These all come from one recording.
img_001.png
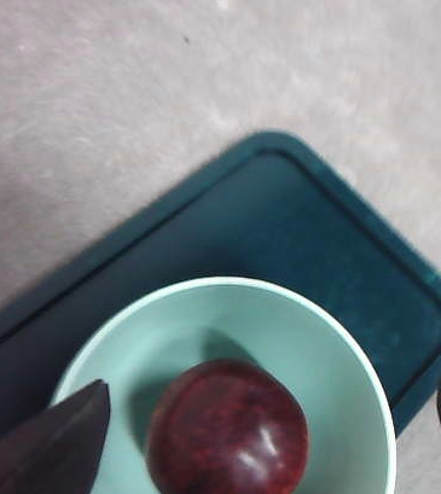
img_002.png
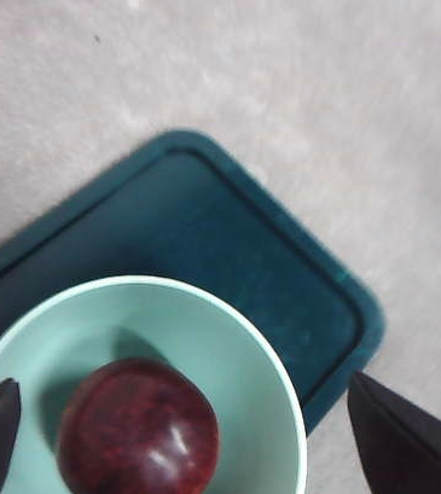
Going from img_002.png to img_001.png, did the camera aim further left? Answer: yes
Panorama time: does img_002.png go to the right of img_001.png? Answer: yes
